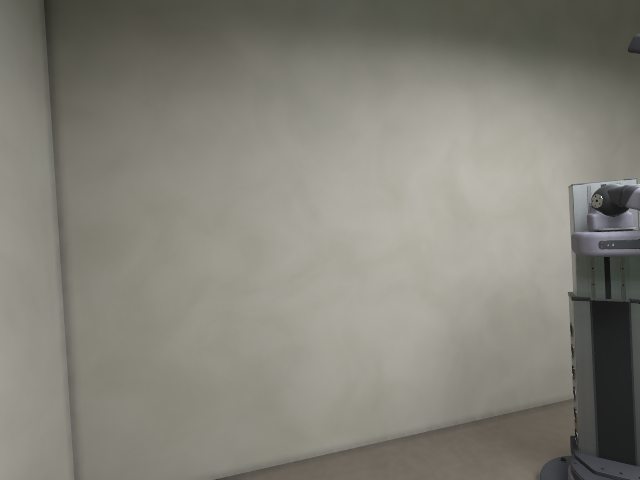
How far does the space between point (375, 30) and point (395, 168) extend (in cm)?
69.1

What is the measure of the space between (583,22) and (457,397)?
7.605ft

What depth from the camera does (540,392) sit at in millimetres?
1899

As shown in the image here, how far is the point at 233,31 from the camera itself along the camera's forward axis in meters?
1.477

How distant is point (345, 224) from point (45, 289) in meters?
1.217

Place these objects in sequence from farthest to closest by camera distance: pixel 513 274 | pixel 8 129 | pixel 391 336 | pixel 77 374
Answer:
pixel 513 274
pixel 391 336
pixel 77 374
pixel 8 129

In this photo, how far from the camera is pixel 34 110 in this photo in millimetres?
1192

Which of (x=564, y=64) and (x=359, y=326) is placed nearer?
(x=359, y=326)

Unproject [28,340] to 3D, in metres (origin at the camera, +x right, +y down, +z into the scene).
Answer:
(-0.956, 0.330, 1.084)

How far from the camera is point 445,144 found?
5.730 ft

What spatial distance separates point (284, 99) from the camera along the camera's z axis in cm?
153.4

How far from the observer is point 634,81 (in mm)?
2089

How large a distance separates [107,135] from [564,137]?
2.391 meters

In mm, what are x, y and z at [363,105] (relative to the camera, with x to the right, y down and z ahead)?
(215, -664, 1631)

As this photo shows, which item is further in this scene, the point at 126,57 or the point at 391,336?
the point at 391,336

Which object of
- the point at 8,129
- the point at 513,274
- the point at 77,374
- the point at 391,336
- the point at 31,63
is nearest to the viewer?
the point at 8,129

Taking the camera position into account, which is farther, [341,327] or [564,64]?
[564,64]

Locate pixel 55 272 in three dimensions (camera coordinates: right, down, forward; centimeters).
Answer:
(-101.5, 12.5, 126.9)

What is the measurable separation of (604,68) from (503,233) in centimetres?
126.1

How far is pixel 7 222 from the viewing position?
3.333ft

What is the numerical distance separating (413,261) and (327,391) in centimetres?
76.7

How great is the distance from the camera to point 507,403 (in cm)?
184.2

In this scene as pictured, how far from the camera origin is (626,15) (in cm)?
207.3
